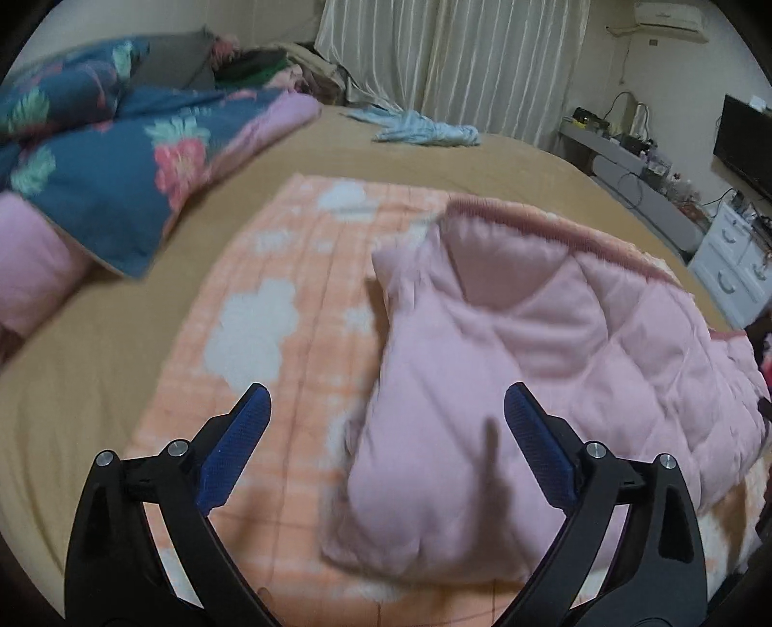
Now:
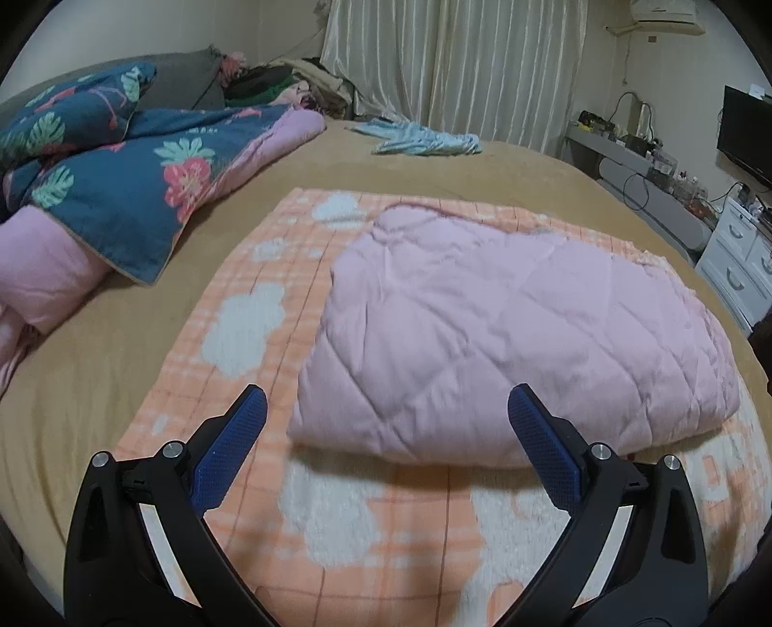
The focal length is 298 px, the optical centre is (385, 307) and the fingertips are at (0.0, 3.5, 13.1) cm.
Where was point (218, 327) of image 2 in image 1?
[222, 331]
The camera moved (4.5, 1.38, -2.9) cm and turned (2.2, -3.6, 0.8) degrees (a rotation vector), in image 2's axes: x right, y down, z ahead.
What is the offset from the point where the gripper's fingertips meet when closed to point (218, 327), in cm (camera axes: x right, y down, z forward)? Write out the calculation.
In image 1: (222, 331)
Lens distortion: too large to triangulate
Depth by eye ≈ 30.1 cm
Right of the camera ≈ -19.0 cm
Down from the camera ≈ 2.3 cm
From the fingertips = (right, down, depth) - fingertips = (-19.0, 2.3, 30.1) - (0.0, 3.5, 13.1) = (-19.0, -1.2, 17.0) cm
Between the fingers? no
